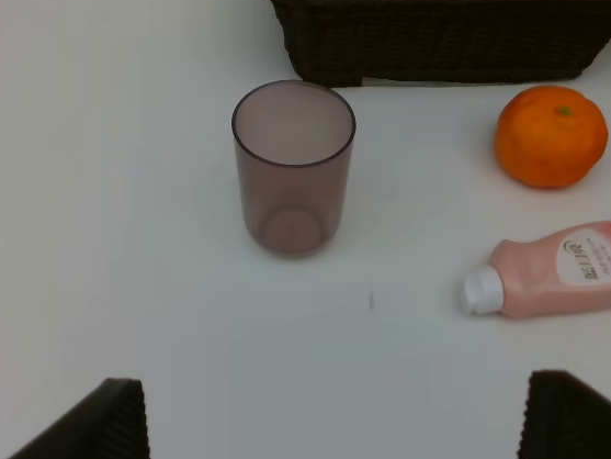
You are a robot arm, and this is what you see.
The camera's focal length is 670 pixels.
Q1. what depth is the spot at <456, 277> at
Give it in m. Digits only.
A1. 0.436

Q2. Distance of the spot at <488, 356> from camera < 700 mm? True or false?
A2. True

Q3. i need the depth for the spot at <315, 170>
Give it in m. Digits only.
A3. 0.362

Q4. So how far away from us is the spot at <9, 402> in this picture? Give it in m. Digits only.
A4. 0.384

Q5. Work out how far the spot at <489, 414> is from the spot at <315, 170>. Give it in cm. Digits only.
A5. 17.0

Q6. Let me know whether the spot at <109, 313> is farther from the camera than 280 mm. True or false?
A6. True

